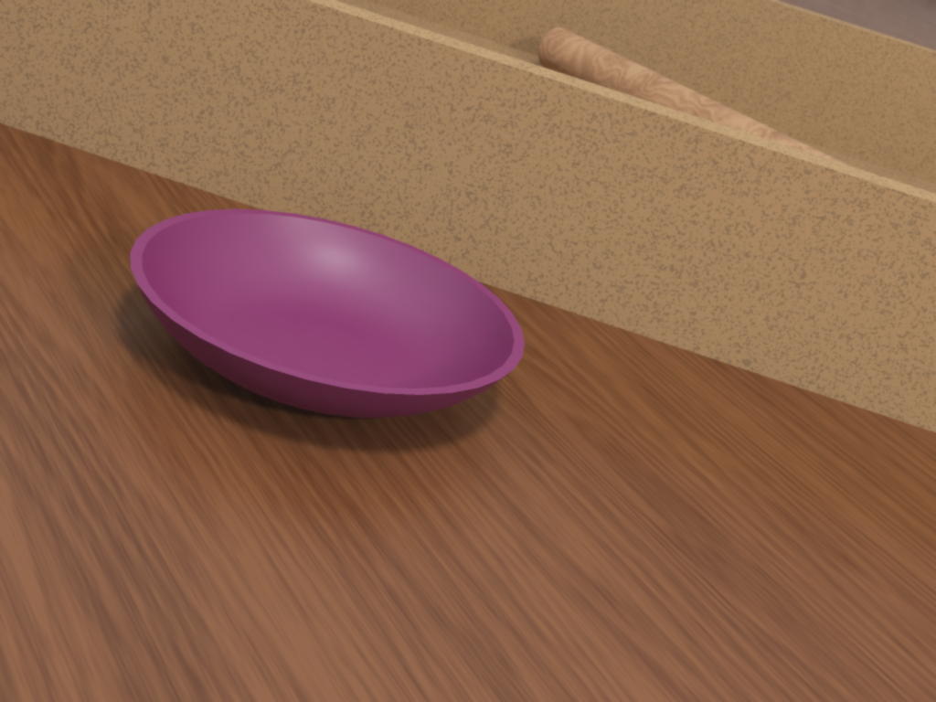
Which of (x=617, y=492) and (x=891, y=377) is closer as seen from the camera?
(x=617, y=492)

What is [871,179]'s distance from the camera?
434mm

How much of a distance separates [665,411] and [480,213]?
9.8cm

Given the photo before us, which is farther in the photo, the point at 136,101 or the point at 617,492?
the point at 136,101

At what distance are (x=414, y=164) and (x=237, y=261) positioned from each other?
0.086m

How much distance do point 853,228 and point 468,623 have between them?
0.219 metres

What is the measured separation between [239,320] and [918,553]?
0.661ft

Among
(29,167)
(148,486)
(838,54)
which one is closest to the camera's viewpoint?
(148,486)

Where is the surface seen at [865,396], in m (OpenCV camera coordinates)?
(0.136, 0.015, 0.458)

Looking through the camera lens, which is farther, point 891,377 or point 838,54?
point 838,54

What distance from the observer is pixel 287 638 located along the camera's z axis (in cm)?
26.6

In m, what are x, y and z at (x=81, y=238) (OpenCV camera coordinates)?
(-0.118, -0.034, 0.408)

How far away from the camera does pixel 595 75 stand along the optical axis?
2.467 feet

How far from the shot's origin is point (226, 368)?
0.327 m

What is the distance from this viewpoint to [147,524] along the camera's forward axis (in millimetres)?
288

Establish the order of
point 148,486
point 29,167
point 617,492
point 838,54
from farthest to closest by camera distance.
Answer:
point 838,54
point 29,167
point 617,492
point 148,486

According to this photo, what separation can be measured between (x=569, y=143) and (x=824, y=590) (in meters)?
0.175

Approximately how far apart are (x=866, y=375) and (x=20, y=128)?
308mm

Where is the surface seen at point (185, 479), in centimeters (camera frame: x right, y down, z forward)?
(-6.5, 2.9, 30.7)

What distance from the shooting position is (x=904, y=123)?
797 millimetres

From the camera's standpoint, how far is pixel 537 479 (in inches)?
13.87

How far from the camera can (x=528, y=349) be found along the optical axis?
0.426 meters

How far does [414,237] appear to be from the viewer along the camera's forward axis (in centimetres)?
46.5
